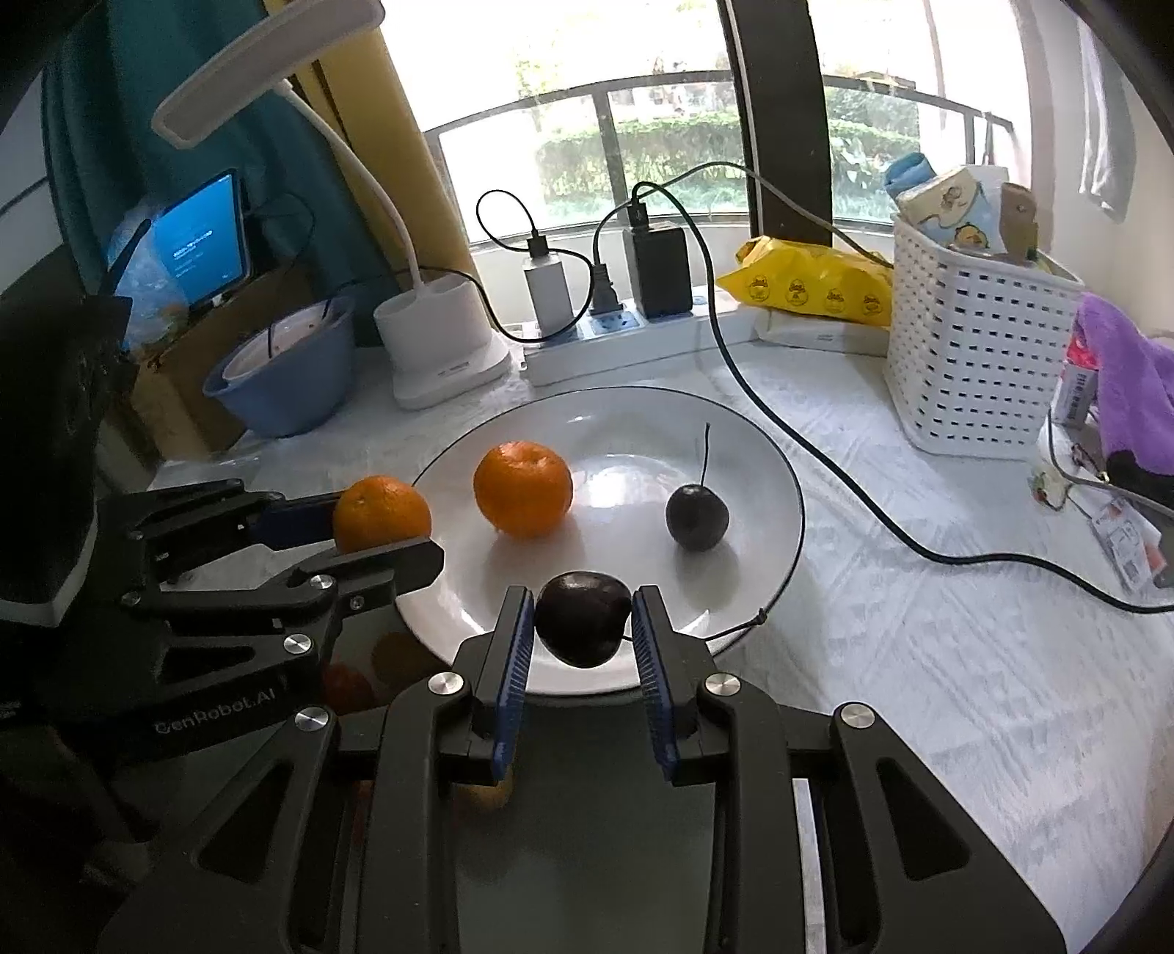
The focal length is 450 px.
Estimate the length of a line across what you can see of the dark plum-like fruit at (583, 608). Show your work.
Real size ≈ 2.7 cm
Endpoints: (566, 664), (595, 571)
Size in pixels = √((595 − 566)² + (664 − 571)²) = 97 px
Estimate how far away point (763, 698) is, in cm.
7.2
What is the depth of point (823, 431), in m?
0.227
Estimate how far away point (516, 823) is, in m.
0.118
